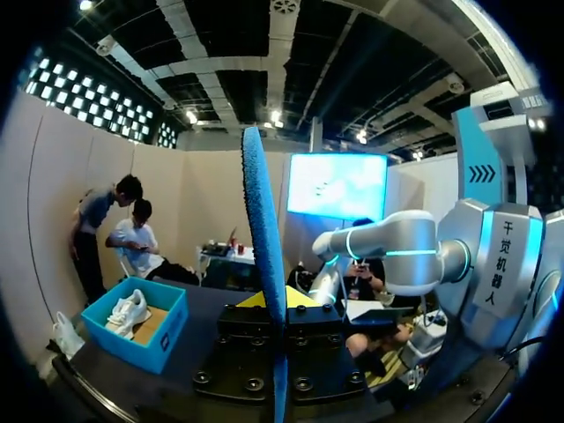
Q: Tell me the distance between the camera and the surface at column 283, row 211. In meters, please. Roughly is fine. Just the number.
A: 2.3
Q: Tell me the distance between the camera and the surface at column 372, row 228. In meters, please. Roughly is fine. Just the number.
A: 0.4
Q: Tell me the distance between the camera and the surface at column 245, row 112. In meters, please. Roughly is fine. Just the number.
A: 6.0
